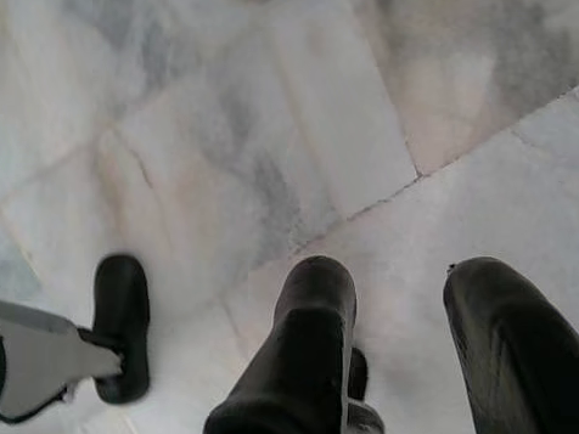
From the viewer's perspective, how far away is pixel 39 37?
717 millimetres

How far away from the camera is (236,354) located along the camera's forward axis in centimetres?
64.6

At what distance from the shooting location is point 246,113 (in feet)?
2.179

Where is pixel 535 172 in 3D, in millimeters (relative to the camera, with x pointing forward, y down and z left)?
(610, -58, -315)

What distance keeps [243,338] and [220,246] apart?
0.409 ft

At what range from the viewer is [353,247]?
63.2 cm

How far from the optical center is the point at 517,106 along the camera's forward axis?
619 millimetres

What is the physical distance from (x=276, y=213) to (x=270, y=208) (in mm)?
10

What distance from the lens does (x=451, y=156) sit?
0.624 metres

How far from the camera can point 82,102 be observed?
0.700 m

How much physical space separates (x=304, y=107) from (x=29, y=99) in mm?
383

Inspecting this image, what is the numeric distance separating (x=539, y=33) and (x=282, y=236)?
425 millimetres

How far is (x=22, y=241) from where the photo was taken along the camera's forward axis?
27.62 inches

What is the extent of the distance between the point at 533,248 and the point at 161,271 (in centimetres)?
48.4

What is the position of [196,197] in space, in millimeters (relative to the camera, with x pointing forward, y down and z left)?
(665, -25, 122)

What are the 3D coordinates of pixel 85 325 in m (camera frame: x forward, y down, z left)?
(0.678, 0.146, 0.272)

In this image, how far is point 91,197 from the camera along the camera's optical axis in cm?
68.8

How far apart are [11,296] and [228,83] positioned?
41.4cm
